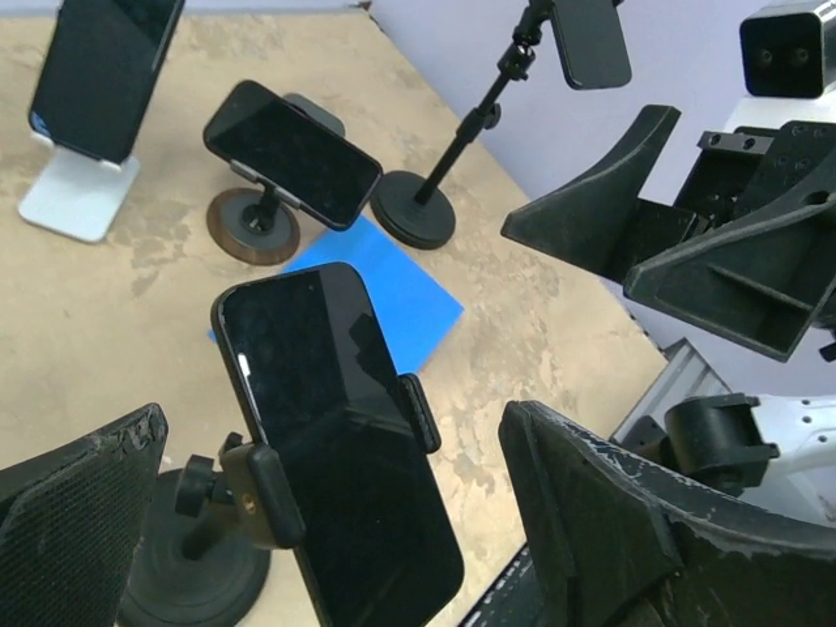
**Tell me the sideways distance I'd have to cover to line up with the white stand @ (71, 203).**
It's 0.246m to the left.

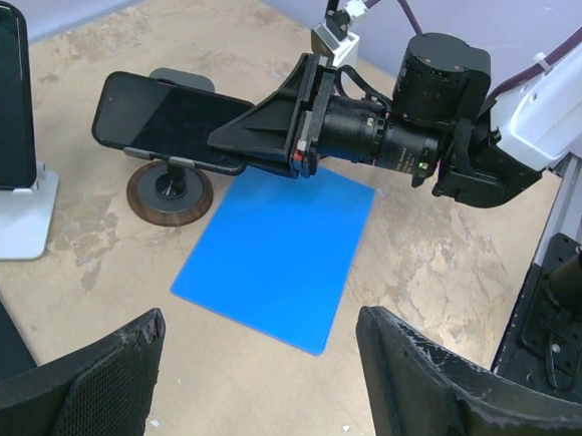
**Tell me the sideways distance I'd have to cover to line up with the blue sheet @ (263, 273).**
It's 0.022m to the left.

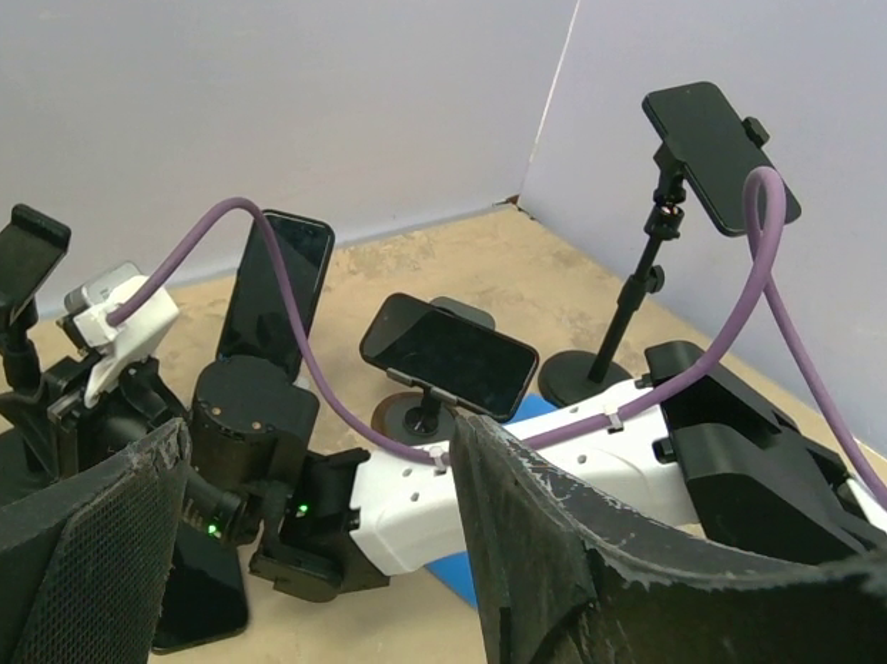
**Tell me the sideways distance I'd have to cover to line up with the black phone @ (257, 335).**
It's 0.086m to the left.

